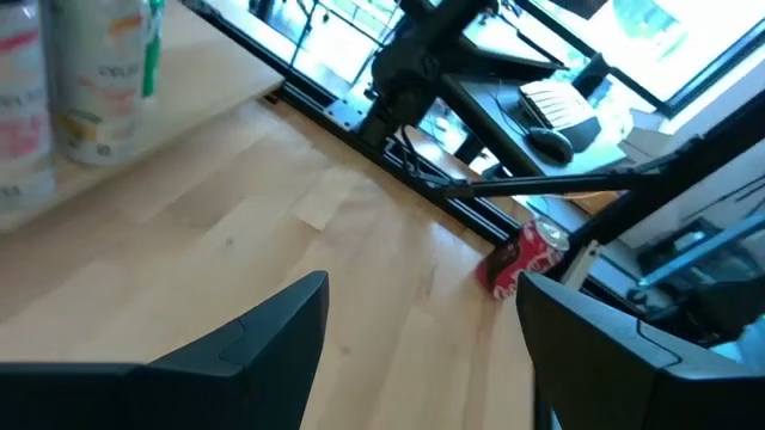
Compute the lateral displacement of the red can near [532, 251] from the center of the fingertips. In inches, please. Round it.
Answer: 7 right
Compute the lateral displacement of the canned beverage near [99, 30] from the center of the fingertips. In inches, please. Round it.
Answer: 8 left
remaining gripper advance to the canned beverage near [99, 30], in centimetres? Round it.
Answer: 18
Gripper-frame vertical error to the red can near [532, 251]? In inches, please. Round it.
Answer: 6 down
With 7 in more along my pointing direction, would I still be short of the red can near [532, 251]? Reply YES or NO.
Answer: YES
